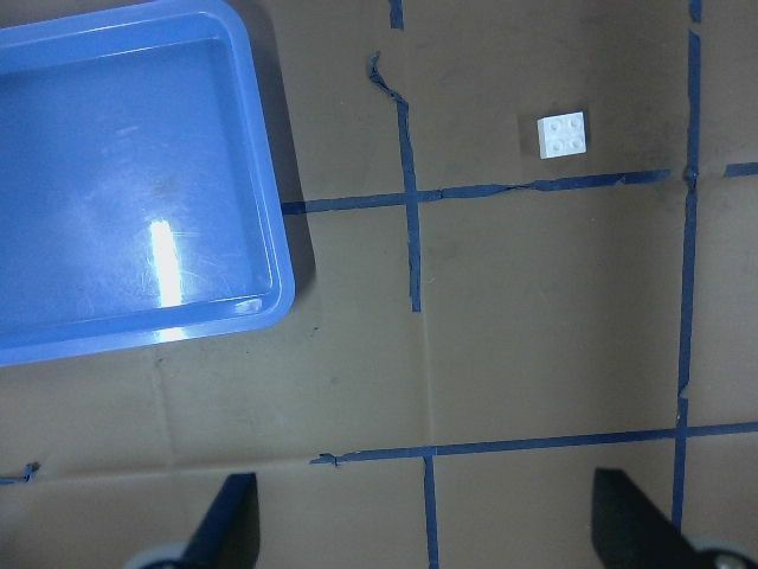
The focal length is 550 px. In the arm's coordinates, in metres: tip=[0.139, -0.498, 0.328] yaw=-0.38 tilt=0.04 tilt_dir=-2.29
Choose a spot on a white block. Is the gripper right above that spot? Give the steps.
White block: at (561, 130)
Where the gripper would land: (401, 292)
Gap right in the picture ≈ 0.130 m
Gap up in the picture ≈ 0.134 m
Picture right, in the arm's axes = (cos(yaw), sin(yaw)) = (cos(-0.38), sin(-0.38)) = (0.929, -0.371)
Picture up, in the arm's axes = (-sin(yaw), cos(yaw)) = (0.371, 0.929)
Move = gap right * picture right + gap up * picture up = 0.130 * (0.929, -0.371) + 0.134 * (0.371, 0.929) = (0.170, 0.076) m
Target = tip + move = (0.139, -0.498) + (0.170, 0.076) = (0.309, -0.422) m
Length of the move = sqrt(0.170^2 + 0.076^2) = 0.186 m
Lined up (within 0.02 m)? 0.186 >= 0.02, so no
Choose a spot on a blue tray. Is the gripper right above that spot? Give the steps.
Blue tray: at (143, 228)
Where the gripper would land: (401, 292)
Gap right in the picture ≈ -0.224 m
Gap up in the picture ≈ 0.062 m
Picture right, in the arm's axes = (cos(yaw), sin(yaw)) = (cos(-0.38), sin(-0.38)) = (0.929, -0.371)
Picture up, in the arm's axes = (-sin(yaw), cos(yaw)) = (0.371, 0.929)
Move = gap right * picture right + gap up * picture up = -0.224 * (0.929, -0.371) + 0.062 * (0.371, 0.929) = (-0.185, 0.141) m
Target = tip + move = (0.139, -0.498) + (-0.185, 0.141) = (-0.046, -0.357) m
Length of the move = sqrt((-0.185)^2 + 0.141^2) = 0.233 m
Lined up (within 0.02 m)? 0.233 >= 0.02, so no
